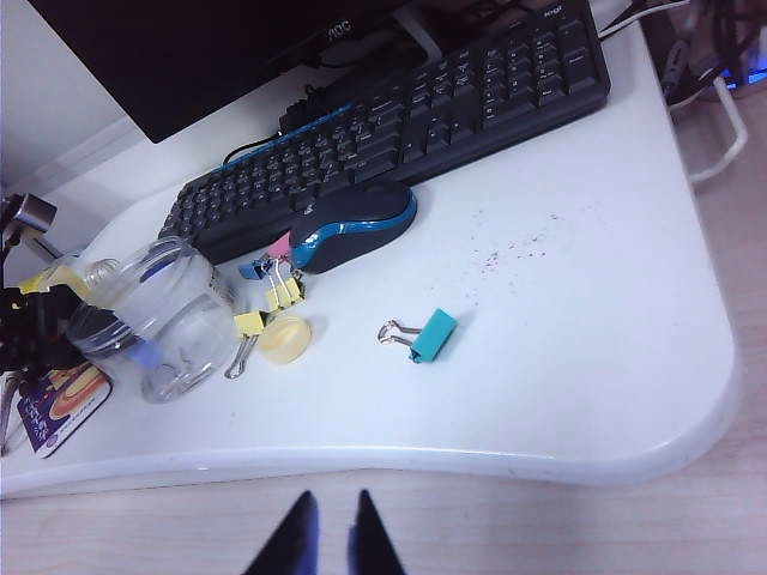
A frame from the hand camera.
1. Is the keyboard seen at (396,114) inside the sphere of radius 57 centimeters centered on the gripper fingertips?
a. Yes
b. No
a
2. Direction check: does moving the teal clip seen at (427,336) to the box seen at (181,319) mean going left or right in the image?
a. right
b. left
b
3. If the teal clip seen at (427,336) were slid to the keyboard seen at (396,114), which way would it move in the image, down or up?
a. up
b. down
a
